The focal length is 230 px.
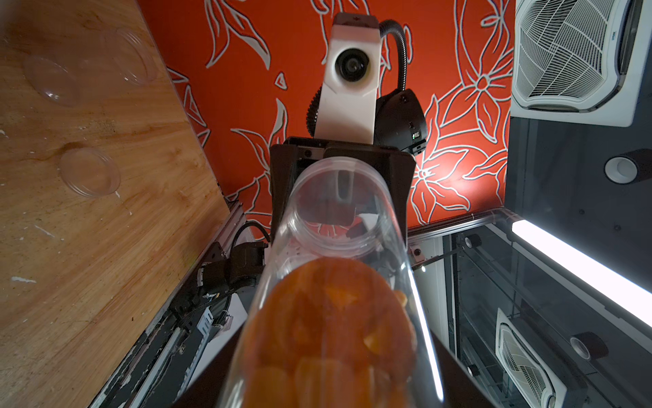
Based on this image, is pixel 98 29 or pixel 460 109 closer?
pixel 98 29

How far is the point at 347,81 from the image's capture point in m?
0.17

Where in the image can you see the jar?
(334, 218)

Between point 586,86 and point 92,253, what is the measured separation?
2.45 m

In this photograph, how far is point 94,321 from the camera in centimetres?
28.5

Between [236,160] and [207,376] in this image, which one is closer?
[207,376]

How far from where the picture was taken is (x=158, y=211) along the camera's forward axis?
42.8 centimetres

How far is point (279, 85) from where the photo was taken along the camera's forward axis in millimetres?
666

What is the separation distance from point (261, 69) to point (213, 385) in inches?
28.12

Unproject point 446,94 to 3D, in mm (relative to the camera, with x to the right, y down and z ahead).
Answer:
(357, -295, 698)

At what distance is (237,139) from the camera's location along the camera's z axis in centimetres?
71.8

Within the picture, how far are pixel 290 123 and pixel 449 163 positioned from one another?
1.800 ft

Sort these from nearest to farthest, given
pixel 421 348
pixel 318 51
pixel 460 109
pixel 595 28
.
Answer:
pixel 421 348 < pixel 318 51 < pixel 460 109 < pixel 595 28

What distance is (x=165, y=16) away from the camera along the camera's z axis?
58.8cm

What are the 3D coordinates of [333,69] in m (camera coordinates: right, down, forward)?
(0.003, -0.085, 0.163)

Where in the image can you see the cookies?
(327, 328)

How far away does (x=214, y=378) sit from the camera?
0.253 ft

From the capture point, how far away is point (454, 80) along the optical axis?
2.246ft

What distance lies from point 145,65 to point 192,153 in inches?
7.49
